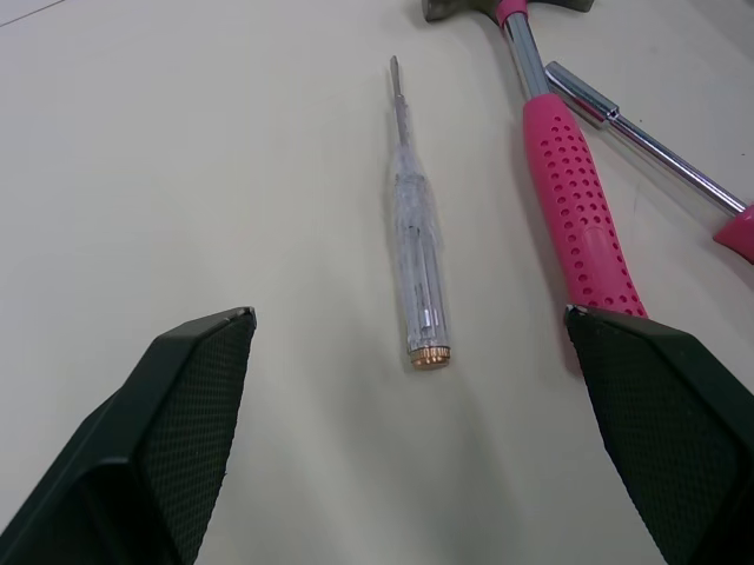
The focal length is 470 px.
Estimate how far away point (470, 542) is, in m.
0.122
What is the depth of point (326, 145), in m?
0.184
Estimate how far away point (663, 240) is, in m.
0.162
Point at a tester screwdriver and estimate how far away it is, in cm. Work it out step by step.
Pixel: (418, 253)
Opposite edges: (394, 214), (434, 211)
Size in pixels = sqrt((434 - 394)^2 + (214 - 211)^2) = 40 px
True size ≈ 1.4 cm
Depth = focal length * true size / size in pixels = 470 * 1.4 / 40 = 16.4 cm
